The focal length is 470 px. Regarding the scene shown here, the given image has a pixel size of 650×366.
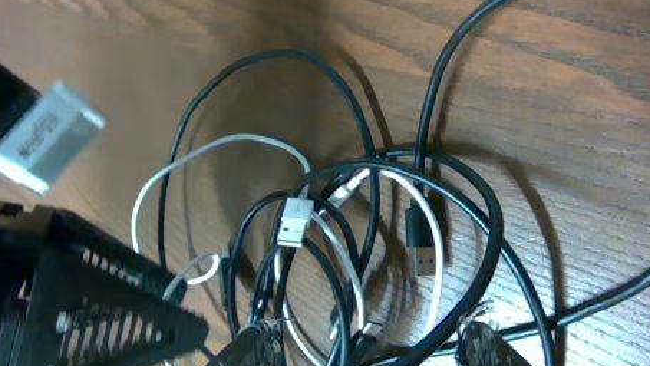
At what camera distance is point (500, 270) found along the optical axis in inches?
7.39

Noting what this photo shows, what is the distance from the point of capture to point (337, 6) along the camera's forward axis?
0.821 feet

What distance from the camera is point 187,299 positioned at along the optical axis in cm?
34.7

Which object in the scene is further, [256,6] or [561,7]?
[256,6]

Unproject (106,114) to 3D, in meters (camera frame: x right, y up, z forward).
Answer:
(-0.199, 0.062, 0.439)

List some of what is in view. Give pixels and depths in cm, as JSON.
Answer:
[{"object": "pale tag", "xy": [46, 134], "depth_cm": 18.7}]

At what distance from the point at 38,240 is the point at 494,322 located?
0.197 meters

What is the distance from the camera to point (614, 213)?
0.160m

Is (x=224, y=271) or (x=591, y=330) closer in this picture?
(x=591, y=330)

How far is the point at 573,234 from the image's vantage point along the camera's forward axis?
16.9 cm

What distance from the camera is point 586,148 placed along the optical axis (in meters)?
0.167

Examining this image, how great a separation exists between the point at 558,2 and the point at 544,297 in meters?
0.114

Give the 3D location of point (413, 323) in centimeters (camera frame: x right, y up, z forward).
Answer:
(4.2, -6.7, 21.6)

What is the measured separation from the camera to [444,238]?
0.206m

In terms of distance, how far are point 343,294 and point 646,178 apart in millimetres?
133

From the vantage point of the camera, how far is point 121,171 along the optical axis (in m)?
0.419

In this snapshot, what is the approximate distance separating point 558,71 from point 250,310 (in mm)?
204

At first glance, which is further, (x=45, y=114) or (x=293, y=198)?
(x=293, y=198)
